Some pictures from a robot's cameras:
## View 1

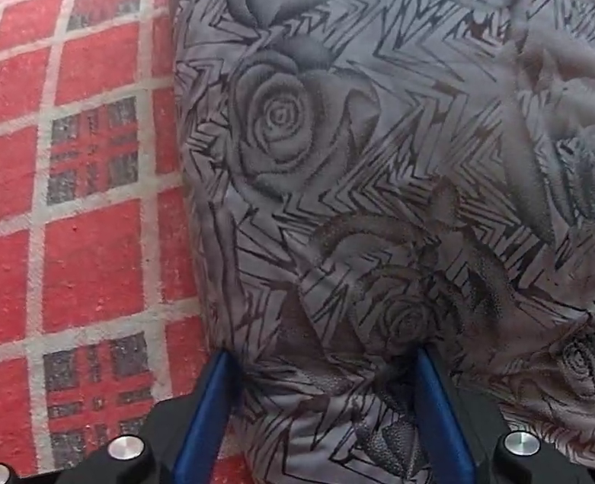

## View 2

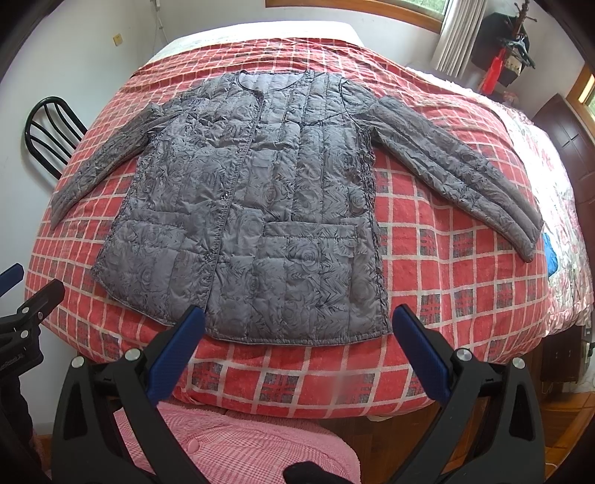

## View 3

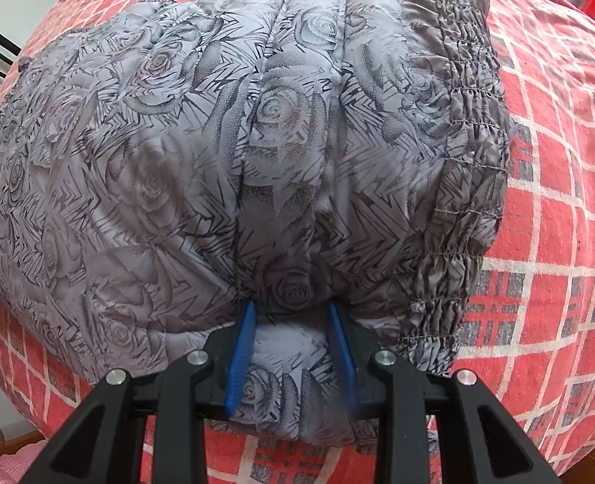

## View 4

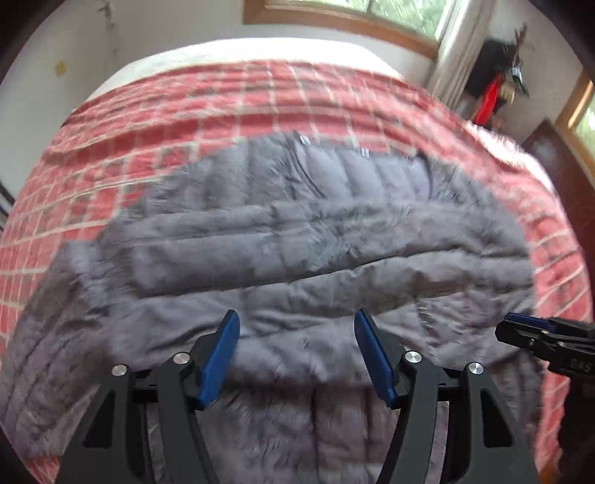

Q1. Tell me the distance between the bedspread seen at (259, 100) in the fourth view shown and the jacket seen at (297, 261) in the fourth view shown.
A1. approx. 0.277 m

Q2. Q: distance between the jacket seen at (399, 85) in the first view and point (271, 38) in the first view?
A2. approx. 0.038 m

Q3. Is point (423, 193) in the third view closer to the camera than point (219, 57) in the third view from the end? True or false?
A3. true

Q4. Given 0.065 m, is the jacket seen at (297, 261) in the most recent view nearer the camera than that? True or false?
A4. false

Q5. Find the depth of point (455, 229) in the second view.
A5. approx. 0.337 m

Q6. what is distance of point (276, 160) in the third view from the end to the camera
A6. approx. 0.330 m

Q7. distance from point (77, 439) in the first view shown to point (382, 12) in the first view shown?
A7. approx. 0.167 m

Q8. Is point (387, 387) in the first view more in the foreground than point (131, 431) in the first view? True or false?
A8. true

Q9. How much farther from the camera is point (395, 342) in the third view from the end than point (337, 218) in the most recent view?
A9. 0.095 m

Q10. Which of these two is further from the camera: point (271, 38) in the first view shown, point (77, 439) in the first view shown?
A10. point (77, 439) in the first view shown

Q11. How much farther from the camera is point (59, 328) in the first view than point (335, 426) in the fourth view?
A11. 0.041 m

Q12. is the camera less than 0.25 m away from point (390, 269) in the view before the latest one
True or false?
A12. true

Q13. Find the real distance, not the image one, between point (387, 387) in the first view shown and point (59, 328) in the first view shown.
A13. approx. 0.119 m

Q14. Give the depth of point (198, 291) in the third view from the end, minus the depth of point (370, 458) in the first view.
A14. 0.155 m

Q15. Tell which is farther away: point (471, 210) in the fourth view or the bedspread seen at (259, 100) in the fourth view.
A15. the bedspread seen at (259, 100) in the fourth view

